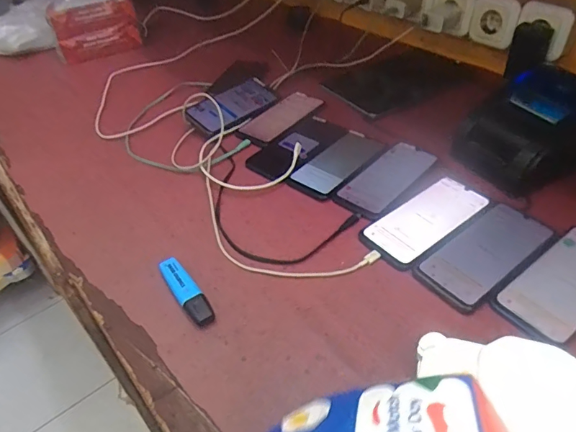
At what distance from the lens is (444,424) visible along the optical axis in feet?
0.72

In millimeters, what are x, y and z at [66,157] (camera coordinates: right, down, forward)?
(-359, -95, 717)

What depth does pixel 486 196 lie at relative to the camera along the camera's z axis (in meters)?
0.57

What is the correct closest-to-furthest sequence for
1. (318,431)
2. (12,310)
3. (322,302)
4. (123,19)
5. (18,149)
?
1. (318,431)
2. (322,302)
3. (18,149)
4. (123,19)
5. (12,310)

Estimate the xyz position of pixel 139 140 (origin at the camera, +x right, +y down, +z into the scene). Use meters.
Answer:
(-0.250, -0.128, 0.745)

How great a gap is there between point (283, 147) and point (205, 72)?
43.1 cm

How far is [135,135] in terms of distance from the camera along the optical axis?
0.75 m

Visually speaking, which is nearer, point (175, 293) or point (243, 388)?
point (243, 388)

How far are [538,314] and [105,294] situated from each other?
0.47 m

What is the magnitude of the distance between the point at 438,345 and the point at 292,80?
581 millimetres

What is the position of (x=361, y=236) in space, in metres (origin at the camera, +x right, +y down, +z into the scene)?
(0.091, 0.025, 0.545)

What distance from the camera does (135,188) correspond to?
0.67 meters

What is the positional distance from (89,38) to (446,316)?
36.02 inches

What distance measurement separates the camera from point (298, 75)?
2.735 feet

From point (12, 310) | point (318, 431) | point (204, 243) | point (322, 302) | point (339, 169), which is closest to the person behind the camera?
point (318, 431)

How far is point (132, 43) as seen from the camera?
3.273 ft

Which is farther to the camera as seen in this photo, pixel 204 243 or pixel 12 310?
pixel 12 310

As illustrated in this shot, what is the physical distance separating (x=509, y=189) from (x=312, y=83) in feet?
1.34

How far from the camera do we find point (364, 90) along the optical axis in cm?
97.9

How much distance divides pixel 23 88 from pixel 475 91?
2.726 ft

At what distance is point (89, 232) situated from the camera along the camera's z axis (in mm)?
597

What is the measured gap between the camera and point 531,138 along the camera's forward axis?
552mm

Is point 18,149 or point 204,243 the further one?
point 18,149
